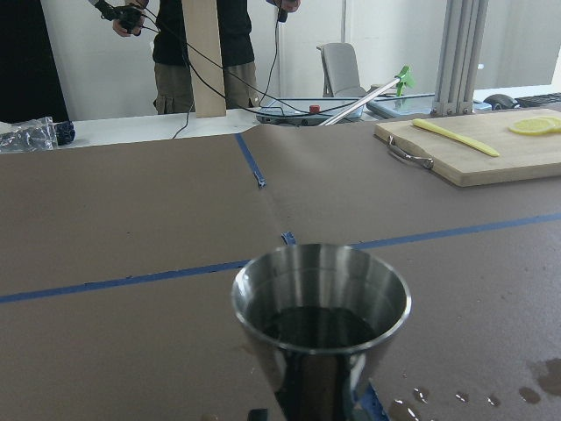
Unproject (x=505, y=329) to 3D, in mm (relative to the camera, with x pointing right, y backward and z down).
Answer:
(143, -259, 74)

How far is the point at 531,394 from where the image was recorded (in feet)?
0.706

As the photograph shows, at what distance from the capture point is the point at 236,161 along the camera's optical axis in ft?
1.848

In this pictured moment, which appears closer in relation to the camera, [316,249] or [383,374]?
[316,249]

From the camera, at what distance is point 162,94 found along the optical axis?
1567 mm

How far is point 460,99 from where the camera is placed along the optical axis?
0.721 metres

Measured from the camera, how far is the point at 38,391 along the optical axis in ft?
0.753

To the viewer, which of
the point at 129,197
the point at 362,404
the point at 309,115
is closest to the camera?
the point at 362,404

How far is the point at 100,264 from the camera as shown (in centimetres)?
34.3

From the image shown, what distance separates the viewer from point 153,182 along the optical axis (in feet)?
1.652

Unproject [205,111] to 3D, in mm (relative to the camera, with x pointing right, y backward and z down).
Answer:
(-231, -1249, -310)

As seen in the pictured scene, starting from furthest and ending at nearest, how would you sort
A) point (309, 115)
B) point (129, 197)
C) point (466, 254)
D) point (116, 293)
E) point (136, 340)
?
point (309, 115) > point (129, 197) > point (466, 254) > point (116, 293) > point (136, 340)

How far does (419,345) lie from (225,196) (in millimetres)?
273

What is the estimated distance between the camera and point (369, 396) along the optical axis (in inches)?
8.60

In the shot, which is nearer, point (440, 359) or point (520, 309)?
point (440, 359)

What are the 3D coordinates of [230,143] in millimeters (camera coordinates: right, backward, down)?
(-79, -647, -110)

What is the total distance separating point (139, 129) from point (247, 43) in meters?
0.631

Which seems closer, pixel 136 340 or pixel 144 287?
pixel 136 340

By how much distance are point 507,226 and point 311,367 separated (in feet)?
1.102

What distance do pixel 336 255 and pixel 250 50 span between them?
158.6 centimetres

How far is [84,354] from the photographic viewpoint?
0.252m

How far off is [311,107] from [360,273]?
40.28 inches

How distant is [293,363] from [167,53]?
1.548 m
